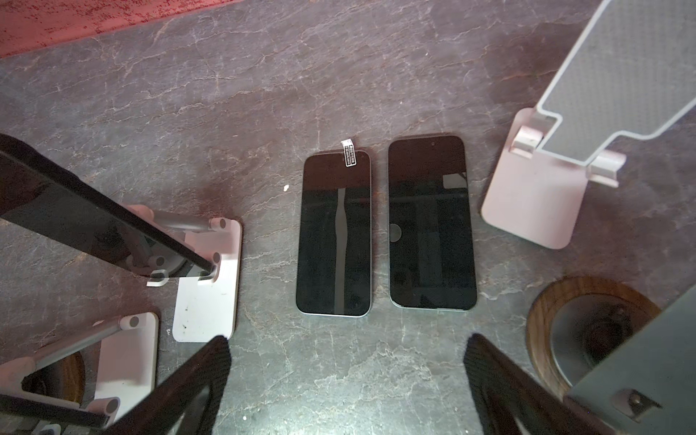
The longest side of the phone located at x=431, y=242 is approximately 14 centimeters.
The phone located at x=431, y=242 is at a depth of 21 centimeters.
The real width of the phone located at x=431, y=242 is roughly 7 centimeters.
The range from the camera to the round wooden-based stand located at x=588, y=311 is 18 centimeters.
